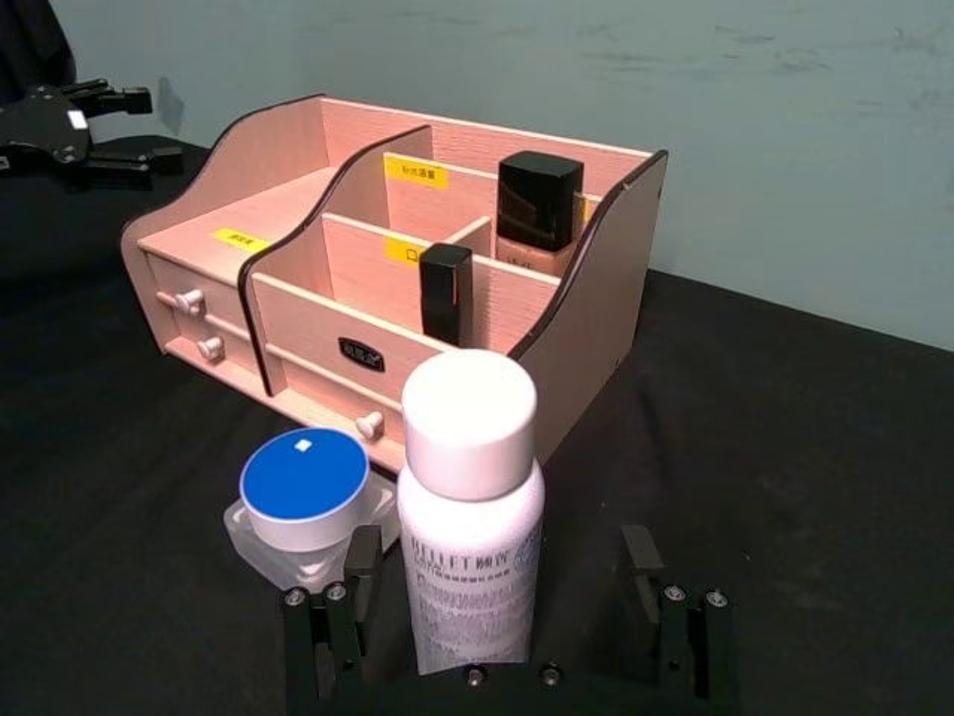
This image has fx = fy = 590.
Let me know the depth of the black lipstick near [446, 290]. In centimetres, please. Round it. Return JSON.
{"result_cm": 26}
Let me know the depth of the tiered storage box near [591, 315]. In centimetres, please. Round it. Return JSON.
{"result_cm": 30}
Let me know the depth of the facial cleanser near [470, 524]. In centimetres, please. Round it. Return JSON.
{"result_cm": 15}
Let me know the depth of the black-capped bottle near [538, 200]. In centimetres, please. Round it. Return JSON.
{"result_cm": 29}
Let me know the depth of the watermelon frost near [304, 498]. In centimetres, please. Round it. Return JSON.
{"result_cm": 23}
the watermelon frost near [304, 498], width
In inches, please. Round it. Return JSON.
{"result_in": 2}
